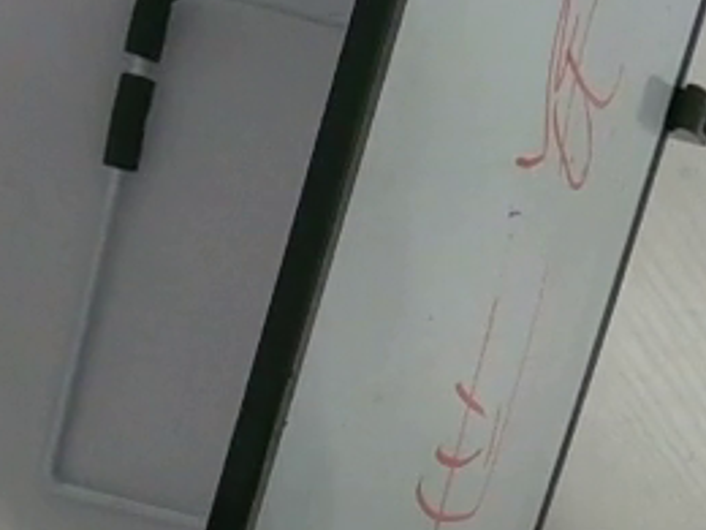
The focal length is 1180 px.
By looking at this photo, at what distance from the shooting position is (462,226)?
0.21 m

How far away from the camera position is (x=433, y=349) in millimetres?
210

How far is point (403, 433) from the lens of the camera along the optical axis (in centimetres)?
20.8

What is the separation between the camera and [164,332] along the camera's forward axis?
1.135ft

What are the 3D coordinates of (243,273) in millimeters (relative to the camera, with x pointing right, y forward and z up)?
(-33, 351, -3)

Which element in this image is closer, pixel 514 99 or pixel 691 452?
pixel 514 99

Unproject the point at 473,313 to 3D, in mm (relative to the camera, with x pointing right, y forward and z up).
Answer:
(23, 227, -10)

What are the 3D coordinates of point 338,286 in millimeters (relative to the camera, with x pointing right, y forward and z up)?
(-2, 163, -3)

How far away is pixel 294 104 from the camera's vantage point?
1.157 feet

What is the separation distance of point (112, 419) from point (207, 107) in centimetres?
9.5

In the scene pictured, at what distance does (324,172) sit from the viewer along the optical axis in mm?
158

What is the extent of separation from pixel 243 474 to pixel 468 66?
2.88 inches

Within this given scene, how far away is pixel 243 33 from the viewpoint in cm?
34.9

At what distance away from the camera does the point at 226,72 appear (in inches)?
13.72

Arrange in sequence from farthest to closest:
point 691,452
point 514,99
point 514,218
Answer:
point 691,452 → point 514,218 → point 514,99

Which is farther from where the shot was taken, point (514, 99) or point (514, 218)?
point (514, 218)

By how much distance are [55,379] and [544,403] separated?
14.1cm

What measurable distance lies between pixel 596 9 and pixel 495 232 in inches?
2.15

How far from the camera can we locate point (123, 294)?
34.3 cm

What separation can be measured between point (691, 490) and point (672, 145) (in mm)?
112

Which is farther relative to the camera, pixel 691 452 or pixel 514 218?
pixel 691 452

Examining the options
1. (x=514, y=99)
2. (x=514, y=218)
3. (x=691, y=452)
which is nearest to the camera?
(x=514, y=99)

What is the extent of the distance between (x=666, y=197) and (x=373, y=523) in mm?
209
